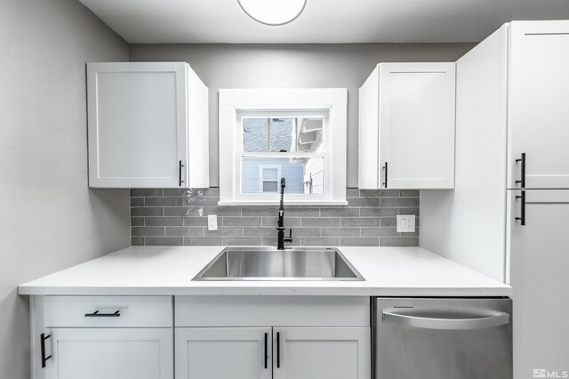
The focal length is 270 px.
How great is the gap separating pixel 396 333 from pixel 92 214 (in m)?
1.80

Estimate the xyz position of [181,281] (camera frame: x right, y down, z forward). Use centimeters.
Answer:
(-48, 43, 128)

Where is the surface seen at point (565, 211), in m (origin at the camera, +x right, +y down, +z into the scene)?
(1.25, 0.10, 1.22)

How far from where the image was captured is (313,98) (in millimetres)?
1984

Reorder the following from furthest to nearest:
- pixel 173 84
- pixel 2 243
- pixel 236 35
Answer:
pixel 236 35, pixel 173 84, pixel 2 243

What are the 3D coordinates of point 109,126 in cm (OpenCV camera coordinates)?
(-104, -37, 162)

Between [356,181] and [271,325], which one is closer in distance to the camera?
[271,325]

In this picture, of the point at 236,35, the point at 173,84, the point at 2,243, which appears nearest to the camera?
the point at 2,243

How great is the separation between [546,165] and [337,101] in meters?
1.21

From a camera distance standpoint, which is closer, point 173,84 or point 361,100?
point 173,84

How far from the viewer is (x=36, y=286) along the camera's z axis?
3.97 feet

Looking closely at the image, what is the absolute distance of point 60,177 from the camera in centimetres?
143

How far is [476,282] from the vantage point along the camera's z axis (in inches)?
49.9

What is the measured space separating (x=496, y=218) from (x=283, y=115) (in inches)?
57.3

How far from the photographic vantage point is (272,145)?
209cm

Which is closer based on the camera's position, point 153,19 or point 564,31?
point 564,31

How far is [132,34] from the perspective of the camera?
1.89m

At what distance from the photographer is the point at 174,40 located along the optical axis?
6.44 feet

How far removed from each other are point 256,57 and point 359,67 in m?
0.76

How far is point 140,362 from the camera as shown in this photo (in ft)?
4.08

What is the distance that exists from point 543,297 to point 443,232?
0.57 meters

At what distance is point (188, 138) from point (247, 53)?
839mm

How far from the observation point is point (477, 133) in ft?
4.64
